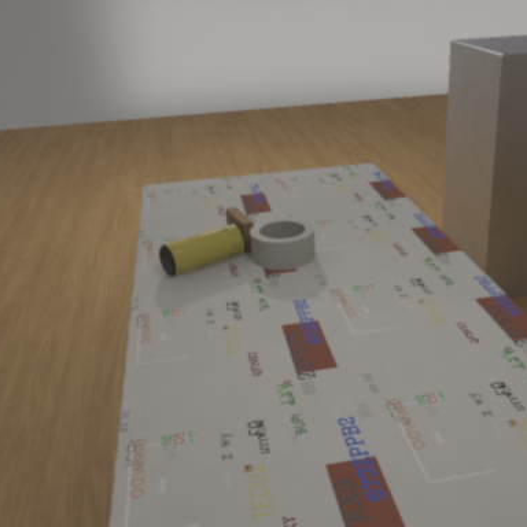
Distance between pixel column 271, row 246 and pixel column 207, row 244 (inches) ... 4.0 inches
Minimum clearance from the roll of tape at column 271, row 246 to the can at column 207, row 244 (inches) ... 0.4 inches
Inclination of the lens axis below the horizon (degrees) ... 25 deg
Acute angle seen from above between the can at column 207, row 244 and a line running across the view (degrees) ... 34 deg
